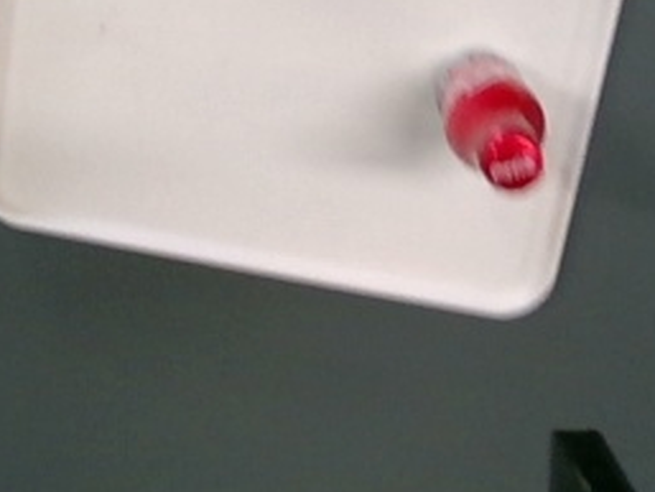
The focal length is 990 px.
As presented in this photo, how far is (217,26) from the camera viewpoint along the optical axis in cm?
58.4

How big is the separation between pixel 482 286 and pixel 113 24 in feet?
0.935

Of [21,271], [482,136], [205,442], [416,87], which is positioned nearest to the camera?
[482,136]

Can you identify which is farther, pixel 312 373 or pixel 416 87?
pixel 312 373

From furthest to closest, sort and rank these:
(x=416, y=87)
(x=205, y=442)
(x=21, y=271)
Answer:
1. (x=205, y=442)
2. (x=21, y=271)
3. (x=416, y=87)

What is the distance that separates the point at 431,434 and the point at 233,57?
0.284 metres

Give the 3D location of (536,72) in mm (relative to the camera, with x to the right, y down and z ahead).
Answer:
(127, -106, 590)

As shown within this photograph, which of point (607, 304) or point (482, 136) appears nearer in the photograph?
point (482, 136)

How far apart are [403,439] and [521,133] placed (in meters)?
0.279

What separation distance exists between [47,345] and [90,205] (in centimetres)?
10.3

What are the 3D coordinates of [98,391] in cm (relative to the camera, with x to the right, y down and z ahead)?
(-15.3, 9.5, 67.2)

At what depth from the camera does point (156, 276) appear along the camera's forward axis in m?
0.643

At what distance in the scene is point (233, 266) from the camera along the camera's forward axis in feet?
2.097

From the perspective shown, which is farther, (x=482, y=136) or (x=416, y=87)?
(x=416, y=87)

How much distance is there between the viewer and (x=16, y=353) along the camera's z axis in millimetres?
663

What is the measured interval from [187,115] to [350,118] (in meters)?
0.101

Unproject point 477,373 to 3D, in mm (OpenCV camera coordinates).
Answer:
(98, 82, 662)

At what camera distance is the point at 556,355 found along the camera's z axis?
65.7cm

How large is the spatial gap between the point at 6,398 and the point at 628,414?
16.31 inches

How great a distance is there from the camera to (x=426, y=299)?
0.644 m

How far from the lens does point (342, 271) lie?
638 millimetres

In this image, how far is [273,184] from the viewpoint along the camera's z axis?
61.9 centimetres

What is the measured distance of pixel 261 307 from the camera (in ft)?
2.128
